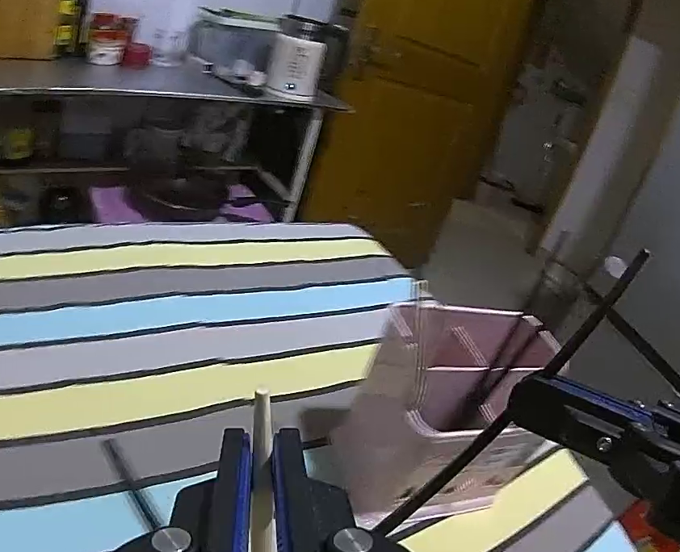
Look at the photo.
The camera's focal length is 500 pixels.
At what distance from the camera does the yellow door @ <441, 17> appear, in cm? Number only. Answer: 153.1
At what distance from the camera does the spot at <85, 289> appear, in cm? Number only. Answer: 44.8
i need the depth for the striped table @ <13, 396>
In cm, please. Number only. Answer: 31.6
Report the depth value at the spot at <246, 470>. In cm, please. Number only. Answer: 10.1
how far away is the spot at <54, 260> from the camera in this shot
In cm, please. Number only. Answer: 46.9
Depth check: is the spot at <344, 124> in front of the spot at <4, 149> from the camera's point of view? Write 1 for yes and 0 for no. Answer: 0
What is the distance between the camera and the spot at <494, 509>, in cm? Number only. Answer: 38.6
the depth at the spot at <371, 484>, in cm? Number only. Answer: 33.2
